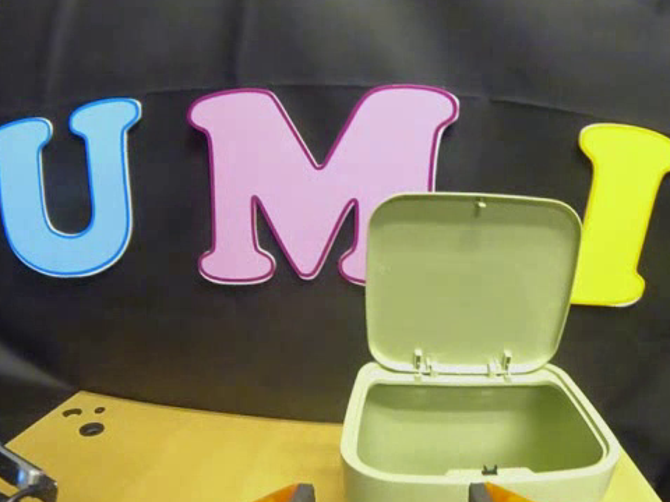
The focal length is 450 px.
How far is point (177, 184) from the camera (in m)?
0.548
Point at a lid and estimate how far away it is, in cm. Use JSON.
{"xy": [469, 248], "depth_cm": 38.8}
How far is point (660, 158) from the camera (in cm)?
51.0
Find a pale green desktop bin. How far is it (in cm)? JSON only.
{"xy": [469, 413], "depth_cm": 47.6}
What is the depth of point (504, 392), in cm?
45.0
